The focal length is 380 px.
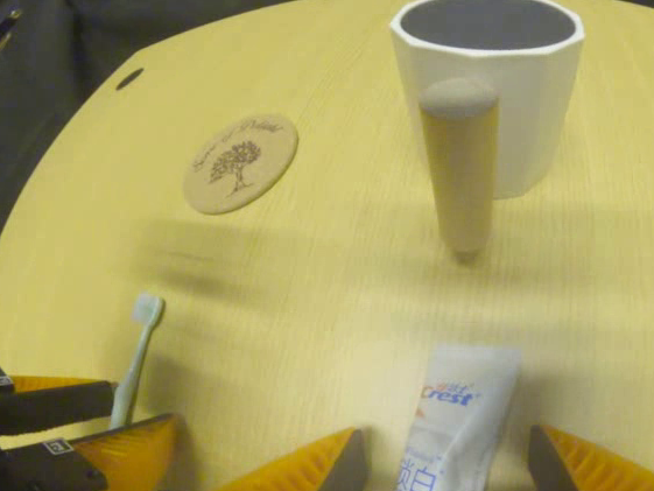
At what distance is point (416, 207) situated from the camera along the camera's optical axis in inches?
7.65

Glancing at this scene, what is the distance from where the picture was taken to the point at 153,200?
0.28 m

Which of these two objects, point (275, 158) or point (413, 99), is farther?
point (275, 158)

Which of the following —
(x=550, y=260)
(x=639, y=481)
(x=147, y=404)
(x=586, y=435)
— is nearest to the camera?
(x=639, y=481)

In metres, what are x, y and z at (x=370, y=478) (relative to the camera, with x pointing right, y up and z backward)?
(0.011, -0.119, -0.139)

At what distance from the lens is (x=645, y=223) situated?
14.1 cm

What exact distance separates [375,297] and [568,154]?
0.14 meters

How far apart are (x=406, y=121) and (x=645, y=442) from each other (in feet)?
0.81

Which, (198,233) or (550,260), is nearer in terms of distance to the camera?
(550,260)

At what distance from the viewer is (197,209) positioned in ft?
0.83

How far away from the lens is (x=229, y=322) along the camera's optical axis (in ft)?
0.67

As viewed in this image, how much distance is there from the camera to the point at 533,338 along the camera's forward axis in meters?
0.14

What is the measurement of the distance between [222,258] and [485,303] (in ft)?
0.51

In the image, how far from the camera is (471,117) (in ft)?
0.28

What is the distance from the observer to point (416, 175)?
0.670 ft

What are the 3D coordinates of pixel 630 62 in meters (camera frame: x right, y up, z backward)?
(0.224, 0.184, -0.195)

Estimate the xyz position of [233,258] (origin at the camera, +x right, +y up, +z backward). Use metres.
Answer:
(-0.057, -0.008, -0.222)

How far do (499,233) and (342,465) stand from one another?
140mm

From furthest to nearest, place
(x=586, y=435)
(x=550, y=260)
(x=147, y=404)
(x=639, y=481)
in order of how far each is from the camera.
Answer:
(x=147, y=404), (x=550, y=260), (x=586, y=435), (x=639, y=481)

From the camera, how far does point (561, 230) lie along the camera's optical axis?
0.16m

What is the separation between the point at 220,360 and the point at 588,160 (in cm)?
24.4

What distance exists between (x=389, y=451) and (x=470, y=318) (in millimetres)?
80

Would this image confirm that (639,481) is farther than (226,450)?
No
